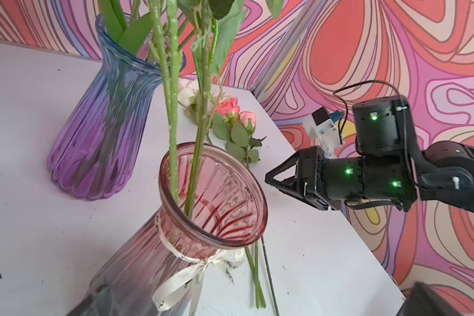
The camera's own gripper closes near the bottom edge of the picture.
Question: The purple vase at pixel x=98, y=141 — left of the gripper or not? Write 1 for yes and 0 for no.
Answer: 1

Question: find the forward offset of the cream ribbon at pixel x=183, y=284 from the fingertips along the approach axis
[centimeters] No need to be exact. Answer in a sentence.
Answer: Ignoring sideways offset, the cream ribbon at pixel x=183, y=284 is ahead of the fingertips along the gripper's pointing direction by 11 centimeters.

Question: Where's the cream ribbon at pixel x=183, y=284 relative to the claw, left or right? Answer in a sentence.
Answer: The lateral correction needed for the cream ribbon at pixel x=183, y=284 is to the left.

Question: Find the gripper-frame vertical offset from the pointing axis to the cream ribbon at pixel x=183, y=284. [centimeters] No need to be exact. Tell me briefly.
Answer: Move the gripper 13 centimeters down.

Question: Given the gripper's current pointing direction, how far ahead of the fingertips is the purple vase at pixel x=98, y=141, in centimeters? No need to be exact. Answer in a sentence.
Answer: Looking down the gripper's axis, the fingertips are behind the purple vase at pixel x=98, y=141 by 26 centimeters.

